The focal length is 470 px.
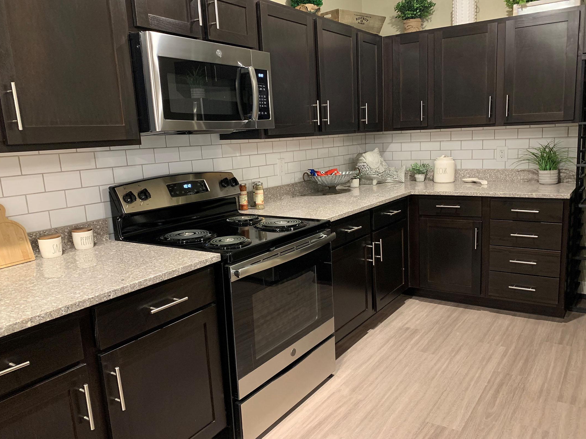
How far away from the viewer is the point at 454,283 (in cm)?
360

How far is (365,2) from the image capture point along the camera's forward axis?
4.40 m

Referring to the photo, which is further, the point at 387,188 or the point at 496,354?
the point at 387,188

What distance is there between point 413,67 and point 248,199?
1.83m

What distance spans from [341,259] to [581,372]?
1444 mm

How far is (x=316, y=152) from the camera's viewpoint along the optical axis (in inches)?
148

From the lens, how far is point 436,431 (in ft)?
7.05

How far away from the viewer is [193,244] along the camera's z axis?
2101 mm

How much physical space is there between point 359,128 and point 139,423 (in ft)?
8.74

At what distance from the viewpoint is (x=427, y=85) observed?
12.4 feet

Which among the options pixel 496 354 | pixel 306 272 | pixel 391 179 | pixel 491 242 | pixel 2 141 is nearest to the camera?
pixel 2 141

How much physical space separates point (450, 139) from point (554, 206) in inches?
46.6

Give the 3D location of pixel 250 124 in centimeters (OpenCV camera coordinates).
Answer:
(-23, -50, 250)

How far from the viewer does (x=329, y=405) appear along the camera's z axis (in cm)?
240

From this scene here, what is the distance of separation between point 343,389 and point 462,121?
2.29 meters

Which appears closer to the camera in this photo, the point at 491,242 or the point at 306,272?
the point at 306,272

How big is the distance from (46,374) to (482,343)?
2.53m

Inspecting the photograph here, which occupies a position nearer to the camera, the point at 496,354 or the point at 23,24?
the point at 23,24

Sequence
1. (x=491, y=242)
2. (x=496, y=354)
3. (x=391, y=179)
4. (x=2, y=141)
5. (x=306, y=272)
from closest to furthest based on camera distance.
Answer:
1. (x=2, y=141)
2. (x=306, y=272)
3. (x=496, y=354)
4. (x=491, y=242)
5. (x=391, y=179)

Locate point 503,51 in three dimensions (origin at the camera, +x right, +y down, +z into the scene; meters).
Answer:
(1.54, -1.23, 3.43)

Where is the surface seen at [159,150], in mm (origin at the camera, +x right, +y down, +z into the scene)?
(-703, -365, 2496)

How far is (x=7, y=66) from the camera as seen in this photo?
158 centimetres

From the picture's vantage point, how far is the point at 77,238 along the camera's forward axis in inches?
81.9
